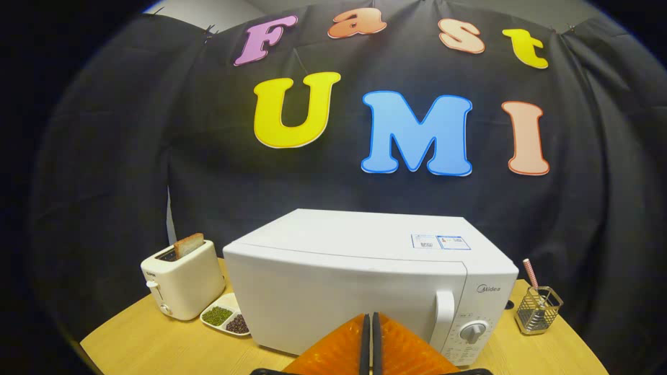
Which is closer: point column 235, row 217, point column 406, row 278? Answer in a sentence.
Between point column 235, row 217 and point column 406, row 278, the one closer to the camera is point column 406, row 278.
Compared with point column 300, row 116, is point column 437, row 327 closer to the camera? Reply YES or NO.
YES
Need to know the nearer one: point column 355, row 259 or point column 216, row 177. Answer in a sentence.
Between point column 355, row 259 and point column 216, row 177, the one that comes first in depth is point column 355, row 259.
